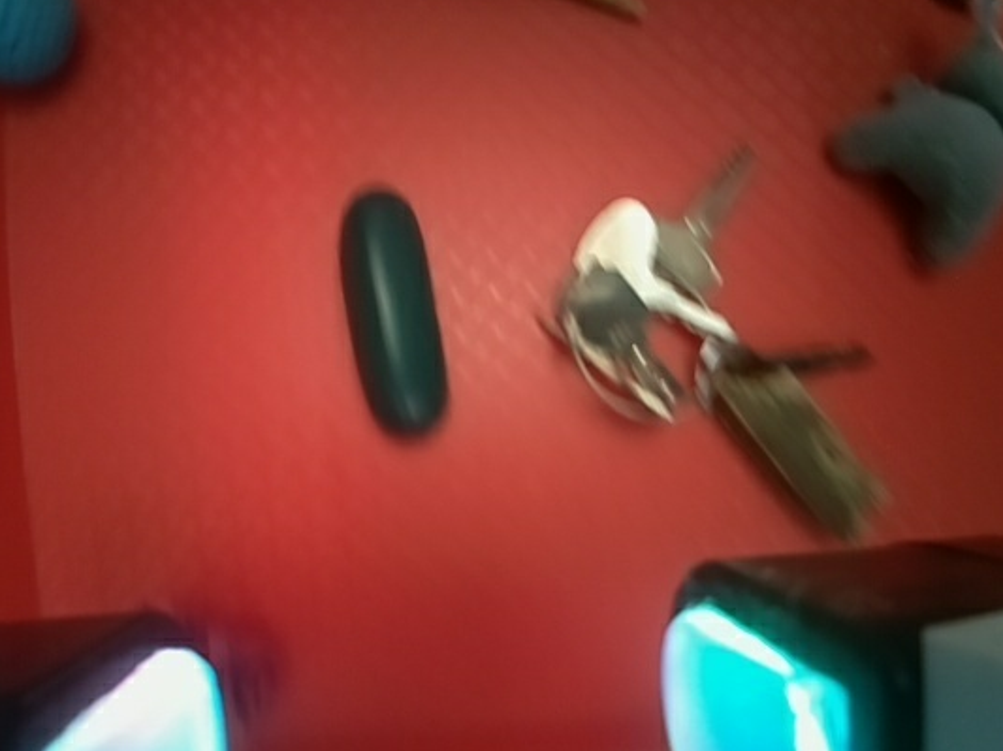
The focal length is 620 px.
Tell me the distance between the camera and the pickle at (x=390, y=309). Reply in plain English.
From the lens, the pickle at (x=390, y=309) is about 17.5 cm away.
In this image, is the pickle at (x=390, y=309) narrower than 4.7 cm?
Yes.
Looking at this picture, how long is the pickle at (x=390, y=309)? Reply in plain English.
In real life, the pickle at (x=390, y=309) is about 7.2 cm long.
